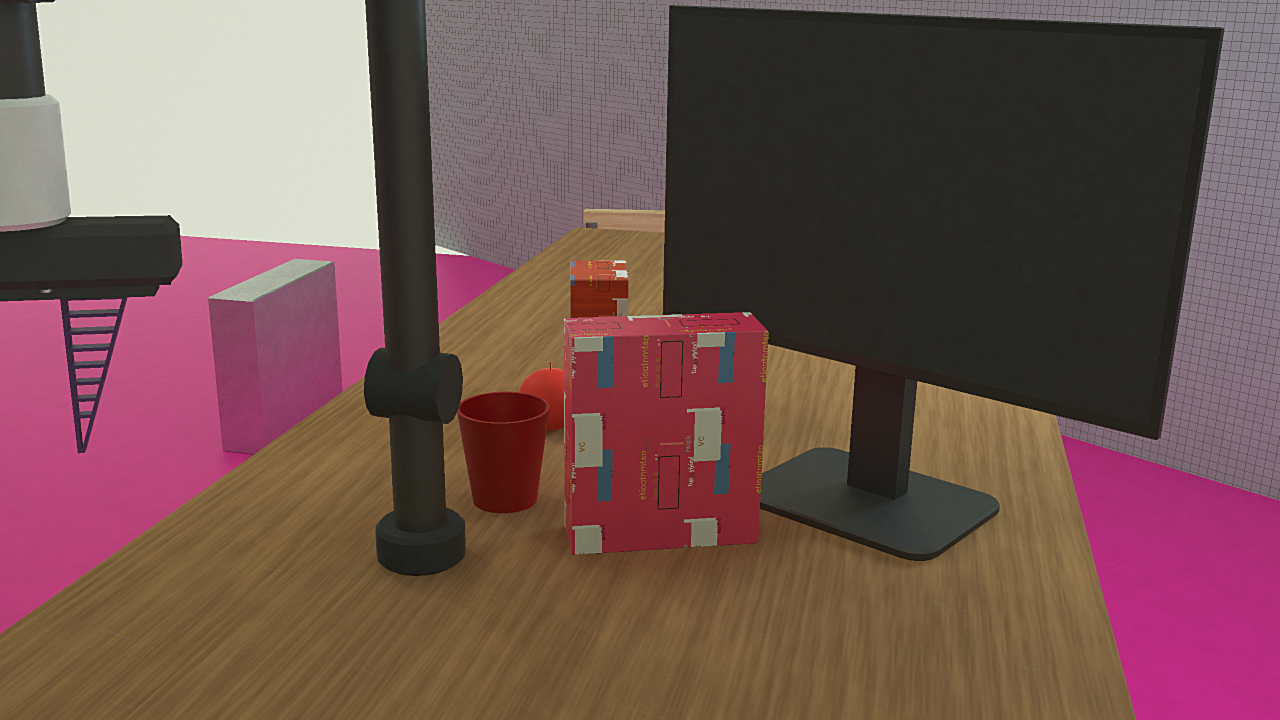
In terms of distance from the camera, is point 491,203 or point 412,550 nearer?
point 412,550

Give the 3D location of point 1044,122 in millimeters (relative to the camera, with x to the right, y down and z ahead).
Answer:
(335, -196, 1011)

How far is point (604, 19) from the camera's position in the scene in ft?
16.713

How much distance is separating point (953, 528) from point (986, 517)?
50mm

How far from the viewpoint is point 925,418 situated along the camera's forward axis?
145.3 cm

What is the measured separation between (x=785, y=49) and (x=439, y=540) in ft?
1.827

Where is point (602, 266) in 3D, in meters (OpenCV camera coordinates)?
(-0.045, -0.113, 1.471)

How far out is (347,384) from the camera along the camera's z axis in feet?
13.981

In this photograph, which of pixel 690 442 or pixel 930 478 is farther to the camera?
pixel 930 478

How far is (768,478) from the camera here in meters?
1.250

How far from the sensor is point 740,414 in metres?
1.087

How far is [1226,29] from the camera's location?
3295 mm

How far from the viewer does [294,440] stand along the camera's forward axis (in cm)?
135.6

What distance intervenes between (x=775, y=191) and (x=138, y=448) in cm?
300.0

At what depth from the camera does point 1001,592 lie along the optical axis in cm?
104.8

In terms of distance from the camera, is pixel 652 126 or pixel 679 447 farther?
pixel 652 126

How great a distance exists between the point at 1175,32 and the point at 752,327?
40.7 centimetres
